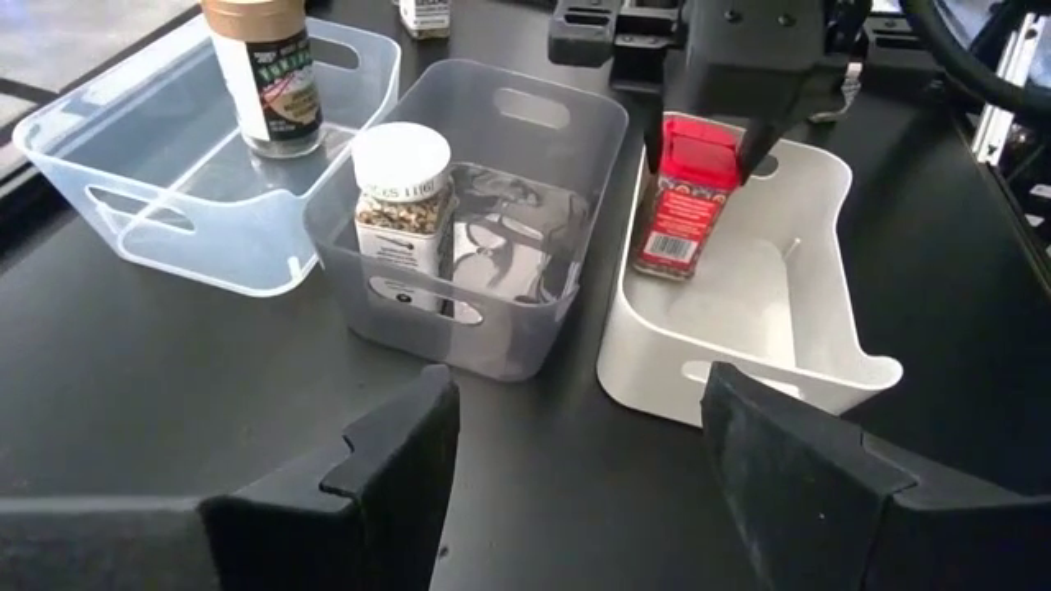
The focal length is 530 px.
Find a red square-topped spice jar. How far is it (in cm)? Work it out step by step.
Pixel: (682, 207)
Edge pixels: (655, 192), (724, 206)
Size in pixels = √((724 - 655)² + (206 - 192)²) = 70 px
Real size ≈ 4.2 cm
Distance from the camera = focal length · real size / size in pixels = 530 · 4.2 / 70 = 31.8 cm
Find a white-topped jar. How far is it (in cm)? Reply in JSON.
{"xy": [403, 196], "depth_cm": 24.7}
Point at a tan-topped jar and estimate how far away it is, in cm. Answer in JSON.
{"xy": [263, 66], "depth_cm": 34.6}
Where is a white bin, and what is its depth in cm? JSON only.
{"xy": [821, 355], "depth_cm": 31.6}
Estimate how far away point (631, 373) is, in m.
0.289
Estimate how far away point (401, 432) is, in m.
0.074
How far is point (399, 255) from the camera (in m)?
0.279
